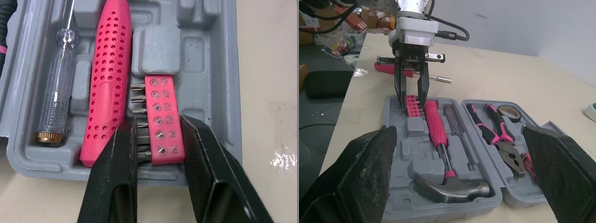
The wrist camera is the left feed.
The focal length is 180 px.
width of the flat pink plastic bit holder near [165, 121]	1.7 centimetres
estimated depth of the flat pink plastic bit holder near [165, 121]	9.6 centimetres
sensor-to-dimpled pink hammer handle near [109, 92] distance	10.0 centimetres
